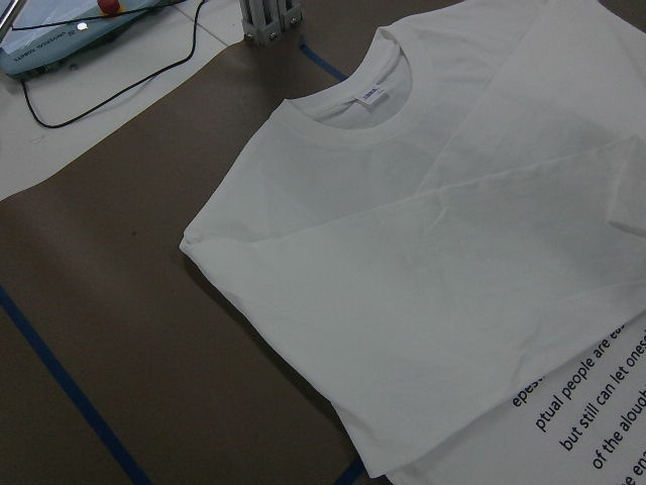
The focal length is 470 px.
Please identify which of the spot at (345, 316) and the spot at (430, 83) is nearest the camera. -> Between the spot at (345, 316) and the spot at (430, 83), the lens is nearest to the spot at (345, 316).
The spot at (558, 30): how much farther than the spot at (122, 445)? -> In this image, the spot at (558, 30) is behind the spot at (122, 445) by roughly 7.1 in.
Work out how far the spot at (603, 241) is from the camera's viewpoint. -> The range from the camera to the spot at (603, 241) is 16.3 in.
Find the depth of the spot at (164, 175). -> The range from the camera to the spot at (164, 175) is 18.5 in.
What's the depth to the spot at (490, 224)? -> Along the camera's viewing axis, the spot at (490, 224) is 16.8 in out.
